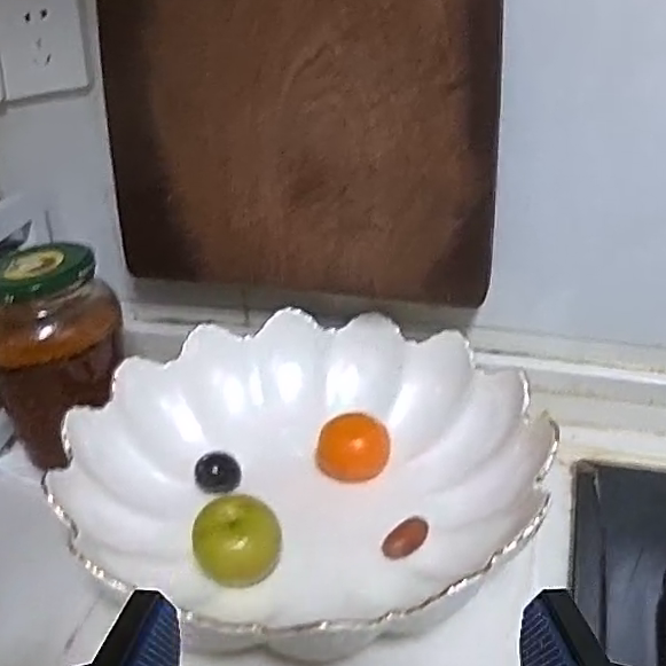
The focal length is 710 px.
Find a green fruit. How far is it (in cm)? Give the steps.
Location: (234, 531)
Edges: (236, 494), (236, 586)
Apparent size = 586 - 494 = 92 px
Physical size ~ 4.7 cm
Distance = focal length * physical size / apparent size = 710 * 4.7 / 92 = 36.3 cm
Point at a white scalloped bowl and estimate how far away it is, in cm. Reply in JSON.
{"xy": [469, 447], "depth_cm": 43.8}
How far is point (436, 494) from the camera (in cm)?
42.7
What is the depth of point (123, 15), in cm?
39.7
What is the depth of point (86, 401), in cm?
43.5
